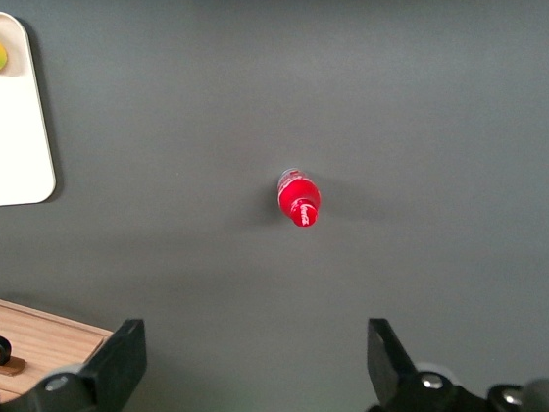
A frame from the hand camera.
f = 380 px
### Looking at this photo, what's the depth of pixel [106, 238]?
roughly 58.7 centimeters

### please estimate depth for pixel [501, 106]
roughly 55.5 centimeters

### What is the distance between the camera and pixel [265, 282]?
roughly 60.8 centimeters

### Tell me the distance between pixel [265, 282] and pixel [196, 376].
roughly 20.6 centimeters

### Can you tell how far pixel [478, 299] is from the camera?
roughly 62.3 centimeters

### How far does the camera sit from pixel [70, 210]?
roughly 57.6 centimeters

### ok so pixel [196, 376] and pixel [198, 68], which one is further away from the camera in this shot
pixel [196, 376]

